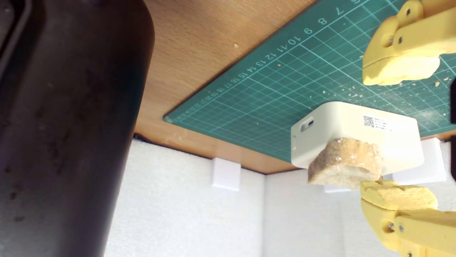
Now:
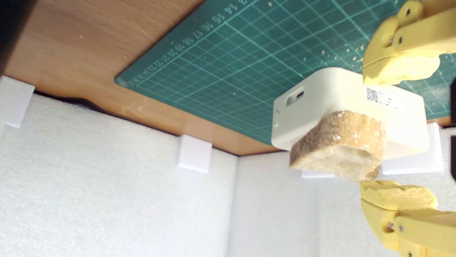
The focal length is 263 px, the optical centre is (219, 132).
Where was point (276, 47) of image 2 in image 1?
[287, 90]
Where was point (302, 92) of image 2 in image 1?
[312, 121]
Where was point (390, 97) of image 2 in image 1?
[385, 122]
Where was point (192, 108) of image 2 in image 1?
[223, 136]
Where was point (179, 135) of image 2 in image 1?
[211, 158]
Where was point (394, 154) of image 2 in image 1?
[396, 167]
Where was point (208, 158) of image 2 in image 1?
[238, 177]
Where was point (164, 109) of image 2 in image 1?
[200, 138]
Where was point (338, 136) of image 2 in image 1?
[339, 157]
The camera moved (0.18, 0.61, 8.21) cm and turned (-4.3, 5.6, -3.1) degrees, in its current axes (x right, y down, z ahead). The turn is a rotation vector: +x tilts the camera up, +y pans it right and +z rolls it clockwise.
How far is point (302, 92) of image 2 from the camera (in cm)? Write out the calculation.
Match in image 1: (312, 121)
Lens distortion: small
Corrected for the turn = (312, 121) rotated by (4.3, -5.6, 3.1) degrees = (285, 106)
Parallax in x = 285 − 302 = -17 px
Pixels from centre = 285 − 219 = 66 px
Depth = (focal length × move right − pixels from centre × move ahead) ÷ parallax = (263 × 0.18 − 66 × 8.21) ÷ (-17) = (47.34 − 541.86) ÷ (-17) = -494.52 ÷ (-17) = 29.1 cm
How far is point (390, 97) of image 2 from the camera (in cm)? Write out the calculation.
Match in image 1: (385, 122)
Lens distortion: small
Corrected for the turn = (385, 122) rotated by (4.3, -5.6, 3.1) degrees = (352, 111)
Parallax in x = 352 − 390 = -38 px
Pixels from centre = 352 − 219 = 133 px
Depth = (focal length × move right − pixels from centre × move ahead) ÷ parallax = (263 × 0.18 − 133 × 8.21) ÷ (-38) = (47.34 − 1091.93) ÷ (-38) = -1044.59 ÷ (-38) = 27.5 cm
